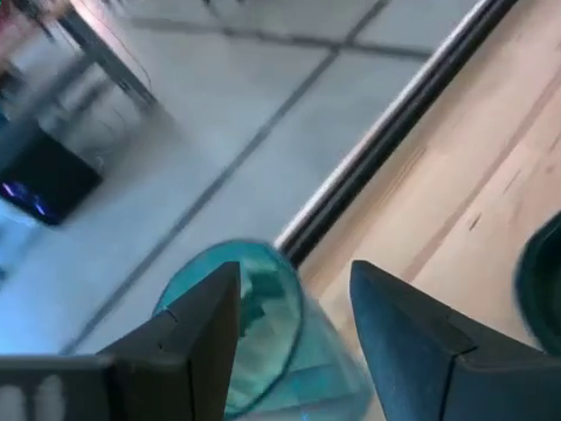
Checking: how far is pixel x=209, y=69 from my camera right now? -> Its depth is about 115.2 inches.
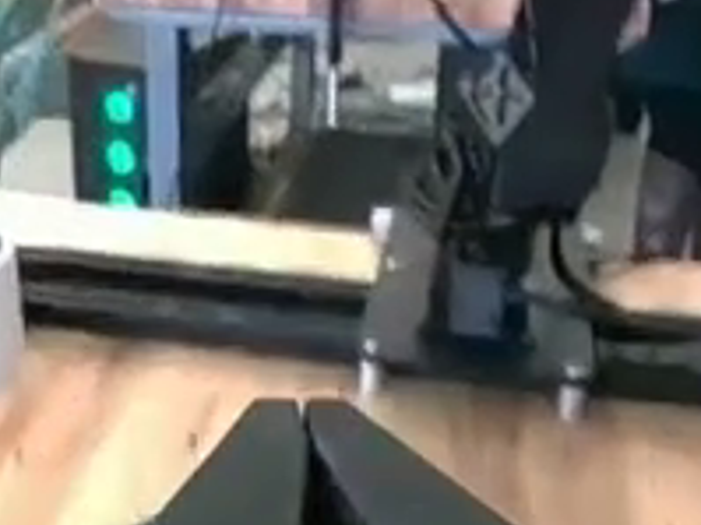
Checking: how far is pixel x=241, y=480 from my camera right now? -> Its depth is about 3.3 inches.
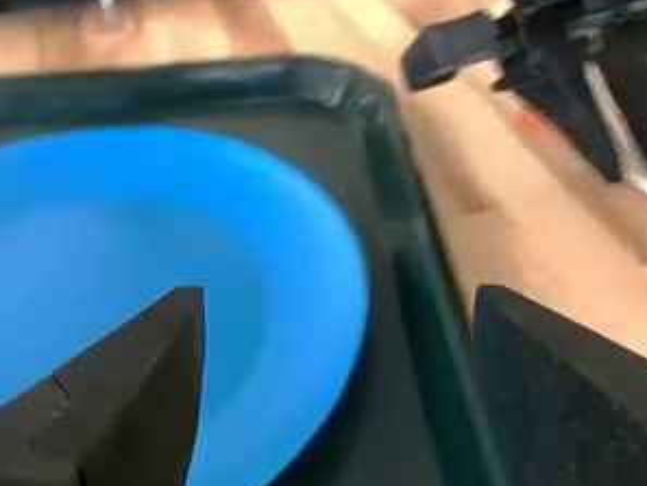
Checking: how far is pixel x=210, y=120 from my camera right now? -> Its depth is about 16.6 inches.
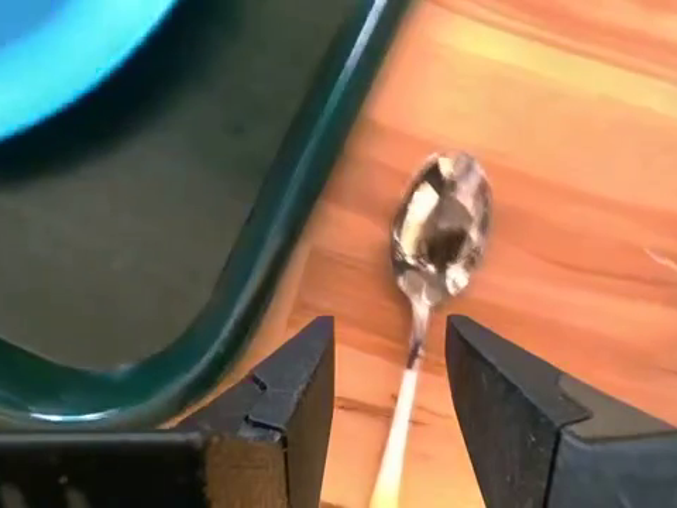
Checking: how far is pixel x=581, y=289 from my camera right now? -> Its depth is about 6.6 inches.
